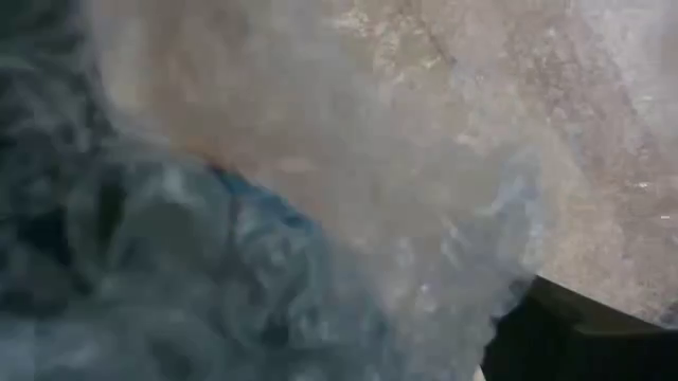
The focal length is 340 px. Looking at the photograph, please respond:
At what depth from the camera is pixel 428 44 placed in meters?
0.144

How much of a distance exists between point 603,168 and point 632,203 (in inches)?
0.95

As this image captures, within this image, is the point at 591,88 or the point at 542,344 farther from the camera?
the point at 591,88

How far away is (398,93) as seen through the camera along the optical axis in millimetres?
148

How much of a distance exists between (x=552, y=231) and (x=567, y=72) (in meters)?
0.073

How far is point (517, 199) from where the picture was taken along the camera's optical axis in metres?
0.163

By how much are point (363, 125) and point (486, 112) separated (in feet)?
0.183

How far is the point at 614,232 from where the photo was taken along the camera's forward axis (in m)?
0.165

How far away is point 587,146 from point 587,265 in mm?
57

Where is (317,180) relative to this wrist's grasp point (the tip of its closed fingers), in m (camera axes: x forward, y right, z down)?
(0.042, -0.020, -0.024)

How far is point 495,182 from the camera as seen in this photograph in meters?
0.161

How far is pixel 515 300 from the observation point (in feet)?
0.232

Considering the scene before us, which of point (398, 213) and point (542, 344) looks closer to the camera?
point (542, 344)

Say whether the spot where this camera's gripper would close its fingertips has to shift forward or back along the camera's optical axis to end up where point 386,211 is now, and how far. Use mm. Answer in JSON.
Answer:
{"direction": "forward", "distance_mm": 49}

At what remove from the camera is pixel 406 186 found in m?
0.157

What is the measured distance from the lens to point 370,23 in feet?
0.466

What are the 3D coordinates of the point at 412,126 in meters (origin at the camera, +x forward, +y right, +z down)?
(0.152, 0.032, -0.029)

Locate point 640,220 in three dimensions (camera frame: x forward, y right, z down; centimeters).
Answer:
(16.5, 14.6, 1.4)

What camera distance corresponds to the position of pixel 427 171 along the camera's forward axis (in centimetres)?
15.7

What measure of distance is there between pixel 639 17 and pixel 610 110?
41mm

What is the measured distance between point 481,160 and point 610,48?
7.5cm

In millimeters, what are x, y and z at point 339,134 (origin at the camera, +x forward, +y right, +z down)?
(149, 0, -25)

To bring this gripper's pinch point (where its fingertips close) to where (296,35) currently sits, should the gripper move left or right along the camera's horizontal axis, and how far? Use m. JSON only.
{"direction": "left", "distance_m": 0.028}

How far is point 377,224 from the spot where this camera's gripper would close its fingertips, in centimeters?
5.0
